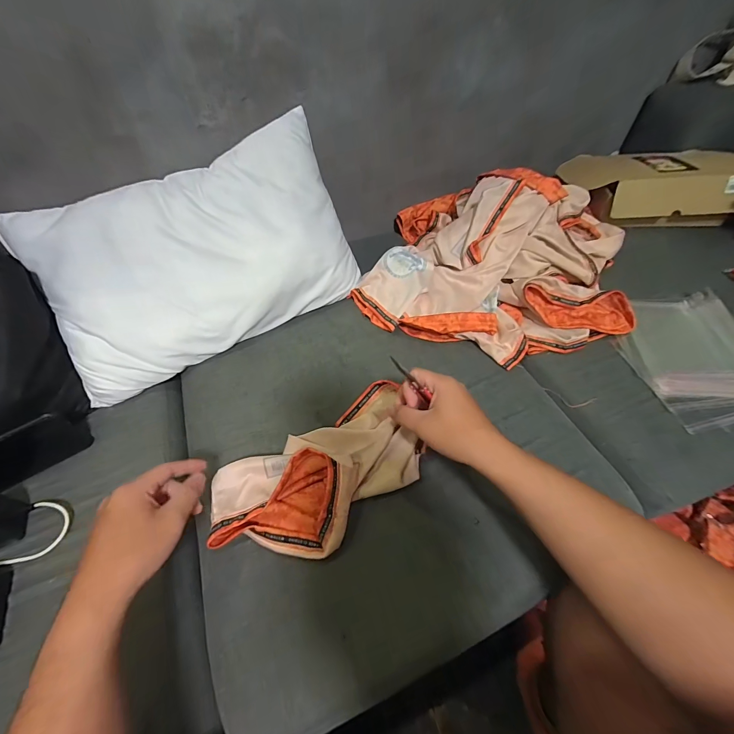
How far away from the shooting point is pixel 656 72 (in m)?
0.833

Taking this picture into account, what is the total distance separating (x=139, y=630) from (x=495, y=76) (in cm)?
105.1

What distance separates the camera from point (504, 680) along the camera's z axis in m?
0.674

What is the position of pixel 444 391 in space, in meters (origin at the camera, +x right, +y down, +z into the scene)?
(0.081, 0.026, 0.351)

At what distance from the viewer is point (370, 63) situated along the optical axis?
582 millimetres

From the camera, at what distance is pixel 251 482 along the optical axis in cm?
42.0

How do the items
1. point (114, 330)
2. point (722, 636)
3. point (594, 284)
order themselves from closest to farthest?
point (722, 636) < point (114, 330) < point (594, 284)

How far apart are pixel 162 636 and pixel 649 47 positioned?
1436 mm

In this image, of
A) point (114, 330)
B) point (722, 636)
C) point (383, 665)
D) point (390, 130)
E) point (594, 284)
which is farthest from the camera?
point (390, 130)

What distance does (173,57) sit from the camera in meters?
0.473

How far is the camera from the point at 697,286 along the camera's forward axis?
0.662 meters

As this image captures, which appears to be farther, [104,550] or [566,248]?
[566,248]

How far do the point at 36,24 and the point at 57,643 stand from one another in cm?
67.4

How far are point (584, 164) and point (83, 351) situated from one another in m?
1.114

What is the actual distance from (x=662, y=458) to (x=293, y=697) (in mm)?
517

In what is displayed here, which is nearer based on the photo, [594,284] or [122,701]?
[122,701]

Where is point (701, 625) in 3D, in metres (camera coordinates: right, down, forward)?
(0.228, 0.176, 0.229)

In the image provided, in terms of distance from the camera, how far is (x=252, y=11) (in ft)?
1.543

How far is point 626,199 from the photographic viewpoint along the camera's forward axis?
789 mm

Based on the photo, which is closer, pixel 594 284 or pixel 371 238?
pixel 594 284

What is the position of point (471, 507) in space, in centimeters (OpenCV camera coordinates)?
(12.9, 17.3, 41.4)

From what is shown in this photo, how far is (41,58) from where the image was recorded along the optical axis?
1.423 feet

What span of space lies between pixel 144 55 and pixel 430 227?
534mm
